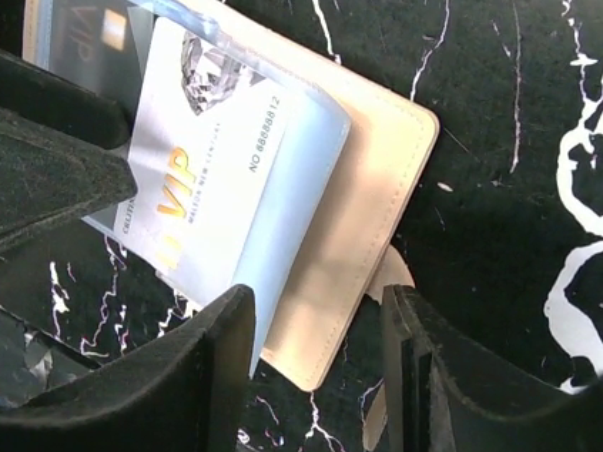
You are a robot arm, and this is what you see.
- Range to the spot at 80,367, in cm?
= 28.4
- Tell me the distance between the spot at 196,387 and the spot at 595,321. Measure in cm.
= 10.9
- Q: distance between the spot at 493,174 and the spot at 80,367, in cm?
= 22.7
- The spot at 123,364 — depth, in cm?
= 9.1
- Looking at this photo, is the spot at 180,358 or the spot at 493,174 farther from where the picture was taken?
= spot at 493,174
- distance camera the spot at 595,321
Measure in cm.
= 14.4
